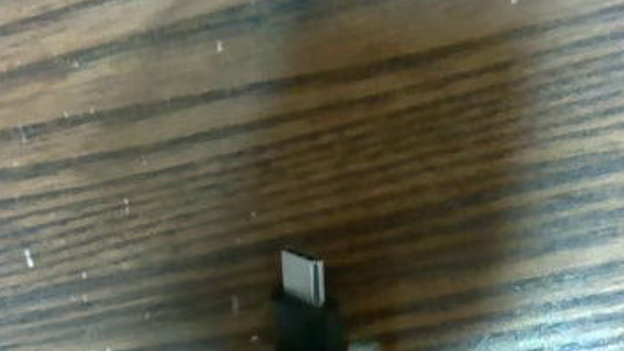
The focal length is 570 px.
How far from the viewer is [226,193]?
3.48 inches

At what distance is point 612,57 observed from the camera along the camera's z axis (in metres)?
0.077

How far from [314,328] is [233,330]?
0.049 ft

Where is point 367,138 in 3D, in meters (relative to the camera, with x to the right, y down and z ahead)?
(0.008, -0.005, 0.084)

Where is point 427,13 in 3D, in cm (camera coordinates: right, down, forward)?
(1.6, -2.2, 7.8)

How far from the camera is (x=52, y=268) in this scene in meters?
0.096

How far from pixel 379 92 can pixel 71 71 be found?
0.046 m

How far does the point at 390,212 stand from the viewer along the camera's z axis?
3.41 inches

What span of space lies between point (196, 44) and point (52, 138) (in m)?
0.028

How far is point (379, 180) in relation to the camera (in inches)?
3.36

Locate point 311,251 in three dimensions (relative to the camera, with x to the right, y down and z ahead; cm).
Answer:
(0.0, 1.2, 9.0)

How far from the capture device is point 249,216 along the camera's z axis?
3.51 inches

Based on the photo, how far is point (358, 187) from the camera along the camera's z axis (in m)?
0.086

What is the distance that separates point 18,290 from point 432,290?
0.070 metres

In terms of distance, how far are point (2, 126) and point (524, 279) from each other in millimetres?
84

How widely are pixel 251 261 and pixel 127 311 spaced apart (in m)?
0.024

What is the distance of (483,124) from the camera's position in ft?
0.267

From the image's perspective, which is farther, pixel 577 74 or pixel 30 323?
pixel 30 323

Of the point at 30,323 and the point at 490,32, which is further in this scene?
the point at 30,323

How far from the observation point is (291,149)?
0.086 meters
